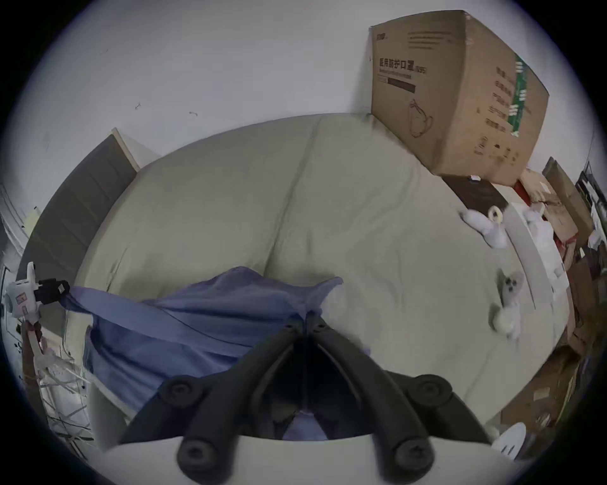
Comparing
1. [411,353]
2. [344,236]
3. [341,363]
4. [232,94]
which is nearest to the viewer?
[341,363]

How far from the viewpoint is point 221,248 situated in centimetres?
32.4

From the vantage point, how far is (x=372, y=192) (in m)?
0.368

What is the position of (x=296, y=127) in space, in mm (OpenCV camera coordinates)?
(-28, -481, 646)

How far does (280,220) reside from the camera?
0.346 metres

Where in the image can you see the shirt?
[183,318]

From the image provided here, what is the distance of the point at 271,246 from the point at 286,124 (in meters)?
0.649

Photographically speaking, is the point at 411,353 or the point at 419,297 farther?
the point at 419,297

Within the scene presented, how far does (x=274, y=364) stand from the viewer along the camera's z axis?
63 mm

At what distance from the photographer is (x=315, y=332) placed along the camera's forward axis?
3.32 inches

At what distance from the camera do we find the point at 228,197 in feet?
1.351

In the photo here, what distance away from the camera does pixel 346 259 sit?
0.284m

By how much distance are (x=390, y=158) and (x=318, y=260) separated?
0.391 meters

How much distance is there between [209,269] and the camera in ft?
0.984

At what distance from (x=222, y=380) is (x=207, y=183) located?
0.544 m

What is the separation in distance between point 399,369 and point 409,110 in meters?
0.702

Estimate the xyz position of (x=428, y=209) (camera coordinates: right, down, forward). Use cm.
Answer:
(27.3, -7.3, 32.7)

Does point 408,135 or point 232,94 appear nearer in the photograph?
point 408,135
